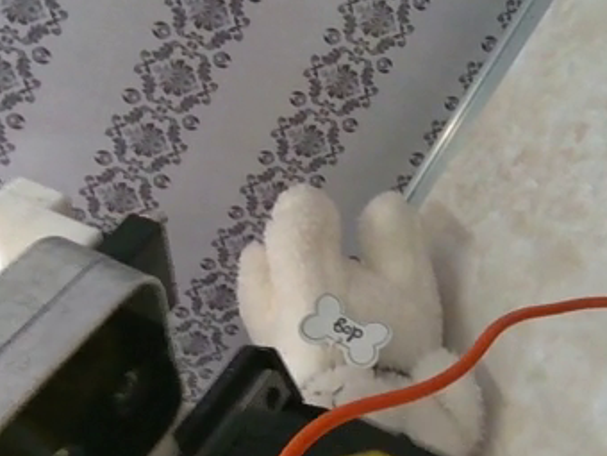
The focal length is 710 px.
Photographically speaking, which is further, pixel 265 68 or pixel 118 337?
pixel 265 68

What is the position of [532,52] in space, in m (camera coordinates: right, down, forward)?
(0.165, -0.126, 0.534)

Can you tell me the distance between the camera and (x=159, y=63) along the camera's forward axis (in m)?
0.588

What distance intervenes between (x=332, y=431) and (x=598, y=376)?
273 millimetres

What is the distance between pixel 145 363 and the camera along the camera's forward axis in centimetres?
12.9

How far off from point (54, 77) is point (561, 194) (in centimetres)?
39.5

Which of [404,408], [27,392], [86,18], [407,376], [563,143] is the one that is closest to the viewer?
[27,392]

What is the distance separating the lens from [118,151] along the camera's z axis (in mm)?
609

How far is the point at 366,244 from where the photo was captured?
49.5cm

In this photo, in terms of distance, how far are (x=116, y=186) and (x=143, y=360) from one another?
51.6cm

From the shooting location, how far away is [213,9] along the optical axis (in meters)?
0.582

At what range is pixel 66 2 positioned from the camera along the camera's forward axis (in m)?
0.549

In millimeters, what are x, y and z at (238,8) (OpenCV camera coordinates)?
(-54, -179, 587)

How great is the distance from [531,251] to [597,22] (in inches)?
6.30

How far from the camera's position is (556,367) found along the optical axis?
402 millimetres

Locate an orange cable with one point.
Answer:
(391,399)

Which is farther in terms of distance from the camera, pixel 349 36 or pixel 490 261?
pixel 349 36

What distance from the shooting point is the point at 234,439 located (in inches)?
6.27

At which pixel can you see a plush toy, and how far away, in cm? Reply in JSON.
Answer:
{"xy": [363, 295], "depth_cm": 45.2}
